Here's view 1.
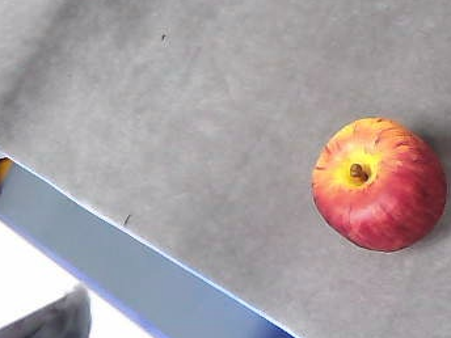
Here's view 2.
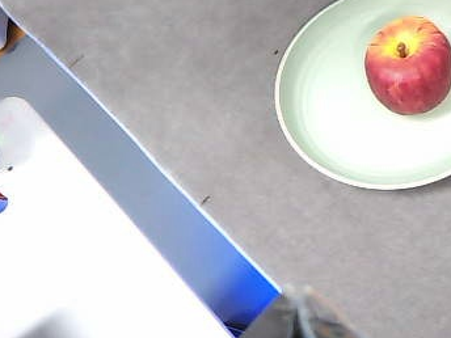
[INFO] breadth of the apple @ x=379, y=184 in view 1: 73 mm
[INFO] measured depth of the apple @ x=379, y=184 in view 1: 300 mm
